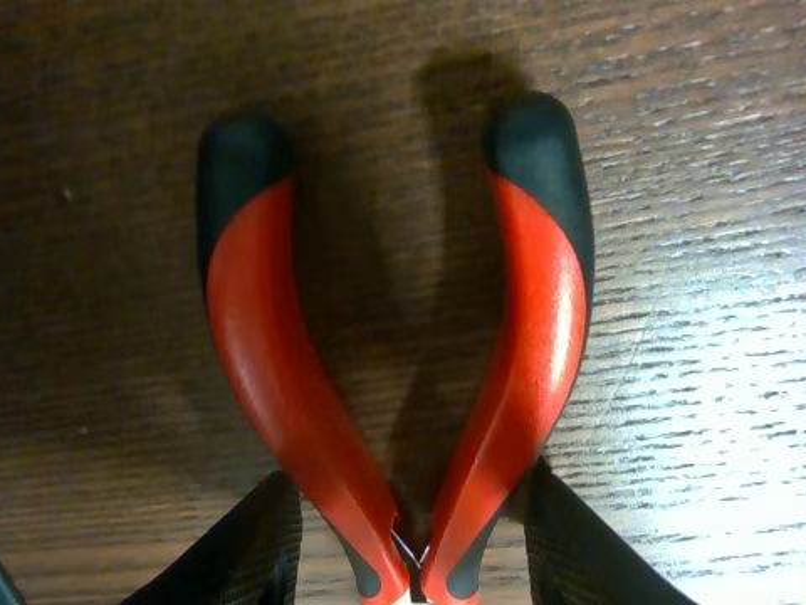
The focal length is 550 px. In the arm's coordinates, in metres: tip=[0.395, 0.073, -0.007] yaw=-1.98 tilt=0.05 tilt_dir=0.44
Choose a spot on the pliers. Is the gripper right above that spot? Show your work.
Pliers: at (245, 182)
Spot straight below the gripper: (410, 500)
Error right in the image ≈ -0.019 m
Error up in the image ≈ 0.056 m
Image right, in the arm's axes = (cos(yaw), sin(yaw)) = (cos(-1.98), sin(-1.98)) = (-0.398, -0.917)
Image up, in the arm's axes = (-sin(yaw), cos(yaw)) = (0.917, -0.398)
Move = error right × image right + error up × image up = -0.019 × (-0.398, -0.917) + 0.056 × (0.917, -0.398) = (0.059, -0.005) m
Goal = tip + move = (0.395, 0.073) + (0.059, -0.005) = (0.454, 0.068) m
Length of the move = √(0.059² + (-0.005)²) = 0.059 m
Lined up (within 0.02 m)? 0.059 ≥ 0.02, so no
